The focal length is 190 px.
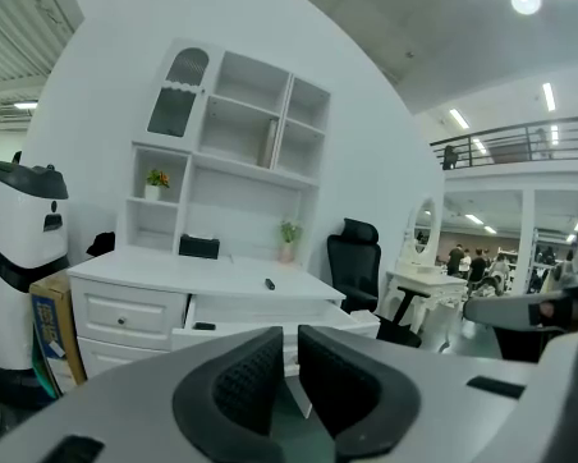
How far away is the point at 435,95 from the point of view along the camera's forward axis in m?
3.270

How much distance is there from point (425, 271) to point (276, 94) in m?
2.154

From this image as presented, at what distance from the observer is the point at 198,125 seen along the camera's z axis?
0.809 m

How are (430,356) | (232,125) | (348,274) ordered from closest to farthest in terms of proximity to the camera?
(430,356) < (232,125) < (348,274)

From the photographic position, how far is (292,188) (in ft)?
4.196

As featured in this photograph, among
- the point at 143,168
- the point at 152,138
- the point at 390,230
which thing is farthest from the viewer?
the point at 390,230

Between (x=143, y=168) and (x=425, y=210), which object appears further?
(x=425, y=210)

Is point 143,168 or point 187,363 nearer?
point 187,363

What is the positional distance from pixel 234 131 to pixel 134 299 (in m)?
1.043

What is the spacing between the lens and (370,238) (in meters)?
1.437

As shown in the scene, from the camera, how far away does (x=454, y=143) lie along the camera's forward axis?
12.186ft

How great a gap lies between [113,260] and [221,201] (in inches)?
26.44

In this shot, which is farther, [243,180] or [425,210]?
[425,210]

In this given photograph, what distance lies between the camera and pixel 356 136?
56.61 inches

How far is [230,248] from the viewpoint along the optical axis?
116.1 cm

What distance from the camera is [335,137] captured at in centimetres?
136.0

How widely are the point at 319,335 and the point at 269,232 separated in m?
1.171

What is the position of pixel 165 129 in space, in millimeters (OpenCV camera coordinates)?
(-569, -475, 751)

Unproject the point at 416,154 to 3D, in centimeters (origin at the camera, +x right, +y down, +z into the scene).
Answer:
(139.0, -86.0, 181.9)

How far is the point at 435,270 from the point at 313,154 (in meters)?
1.936

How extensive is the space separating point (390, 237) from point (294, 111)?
1.370m

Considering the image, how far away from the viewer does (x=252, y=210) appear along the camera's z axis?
3.948 ft

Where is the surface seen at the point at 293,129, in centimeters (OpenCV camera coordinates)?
(2.6, -61.1, 108.5)
